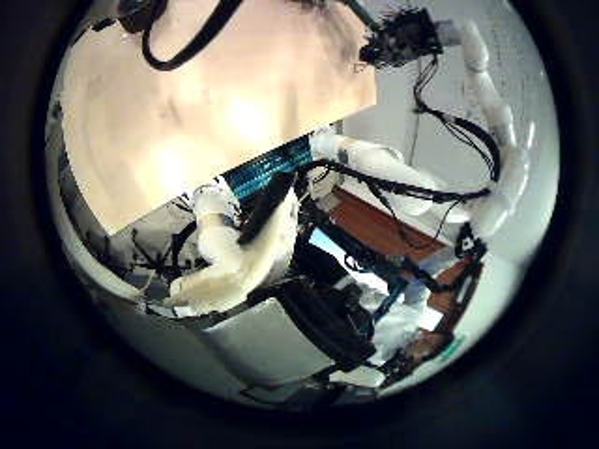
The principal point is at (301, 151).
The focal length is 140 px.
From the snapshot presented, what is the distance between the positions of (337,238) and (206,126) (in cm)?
81.4

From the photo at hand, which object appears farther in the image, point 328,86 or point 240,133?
point 328,86

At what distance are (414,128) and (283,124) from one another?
106.0 centimetres

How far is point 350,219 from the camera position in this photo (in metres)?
1.481

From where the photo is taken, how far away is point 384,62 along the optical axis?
1.067 ft

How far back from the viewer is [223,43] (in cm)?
24.6

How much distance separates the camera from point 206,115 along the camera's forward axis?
0.913 ft

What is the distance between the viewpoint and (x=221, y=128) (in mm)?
308

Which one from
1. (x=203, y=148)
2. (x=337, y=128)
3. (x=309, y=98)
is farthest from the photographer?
(x=337, y=128)

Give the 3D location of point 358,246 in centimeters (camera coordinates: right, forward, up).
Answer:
(29.5, 62.0, -49.0)

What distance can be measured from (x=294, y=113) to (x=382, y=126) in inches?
40.67

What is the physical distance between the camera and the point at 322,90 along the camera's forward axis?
0.457 metres

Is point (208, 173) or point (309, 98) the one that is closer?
point (208, 173)

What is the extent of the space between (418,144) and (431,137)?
13.0cm

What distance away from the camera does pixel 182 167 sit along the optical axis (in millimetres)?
271

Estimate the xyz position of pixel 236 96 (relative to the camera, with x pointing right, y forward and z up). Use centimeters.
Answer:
(-15.5, 30.7, 13.3)

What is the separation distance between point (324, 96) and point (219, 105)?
0.334 meters

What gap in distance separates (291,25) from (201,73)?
0.282 m

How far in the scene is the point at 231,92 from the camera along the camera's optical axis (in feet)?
0.974

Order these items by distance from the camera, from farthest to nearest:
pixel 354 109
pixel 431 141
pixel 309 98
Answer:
pixel 431 141, pixel 354 109, pixel 309 98

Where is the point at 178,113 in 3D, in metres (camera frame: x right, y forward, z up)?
(-0.266, 0.238, 0.084)

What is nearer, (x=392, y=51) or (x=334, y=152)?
(x=392, y=51)

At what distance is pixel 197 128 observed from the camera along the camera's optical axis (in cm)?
27.3
